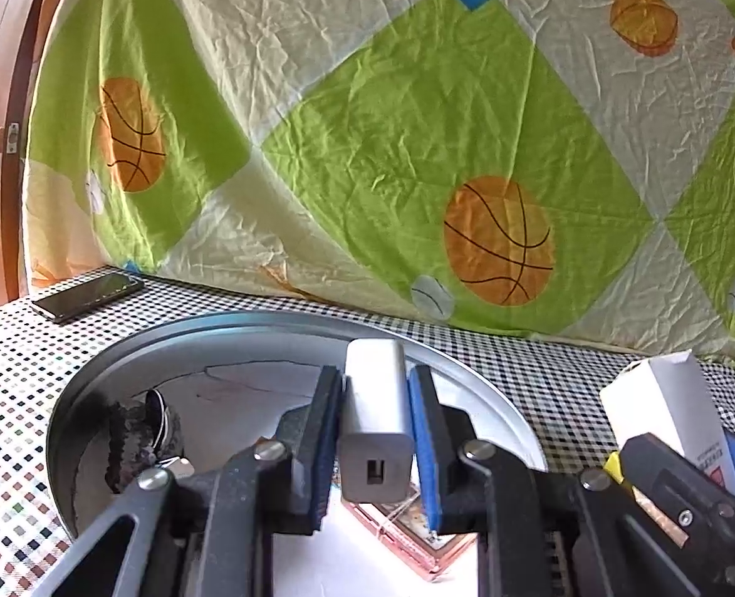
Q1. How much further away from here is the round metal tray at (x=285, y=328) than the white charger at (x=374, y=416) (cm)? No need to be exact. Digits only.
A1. 21

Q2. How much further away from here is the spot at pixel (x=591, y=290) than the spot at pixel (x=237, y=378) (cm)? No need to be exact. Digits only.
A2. 16

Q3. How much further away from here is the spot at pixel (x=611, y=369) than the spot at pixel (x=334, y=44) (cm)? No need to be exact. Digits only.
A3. 7

